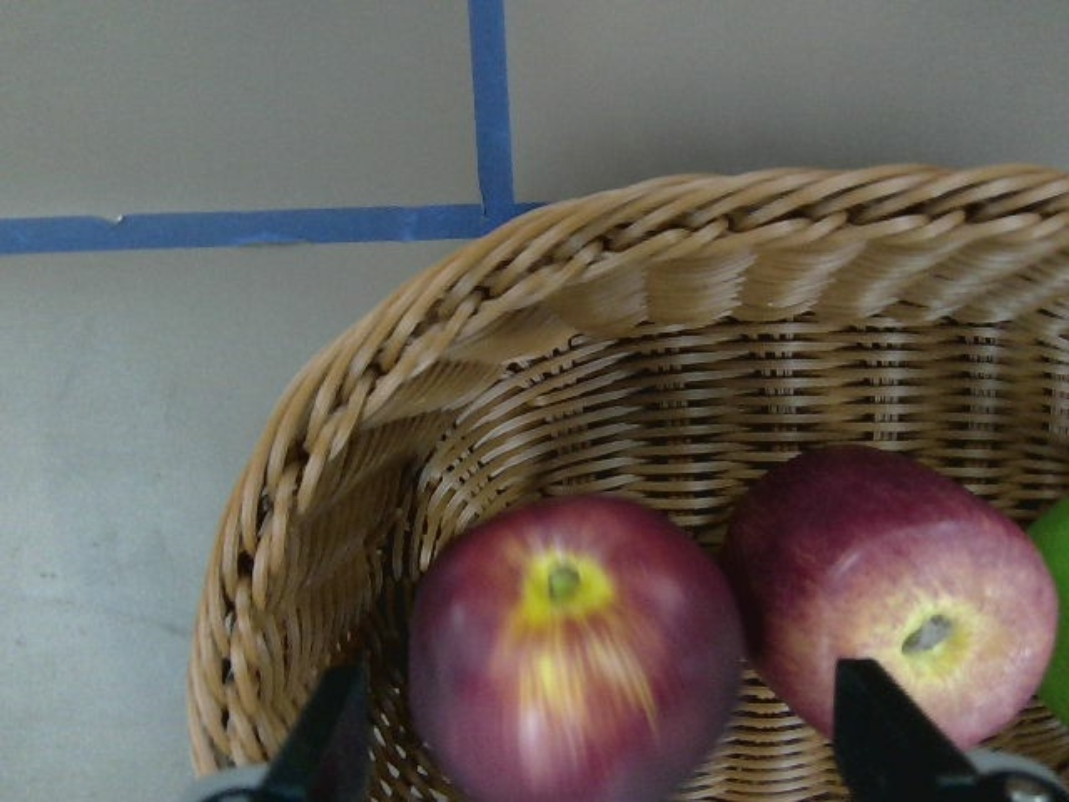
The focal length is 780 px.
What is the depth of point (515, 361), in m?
0.22
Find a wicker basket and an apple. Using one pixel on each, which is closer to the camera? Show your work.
Wicker basket: pixel (647, 341), depth ~ 22.6 cm
Apple: pixel (577, 627), depth ~ 16.7 cm
Compare the depths: 16.7 < 22.6
Closer to the camera: apple
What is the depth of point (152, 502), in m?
0.24
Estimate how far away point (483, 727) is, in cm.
16.7
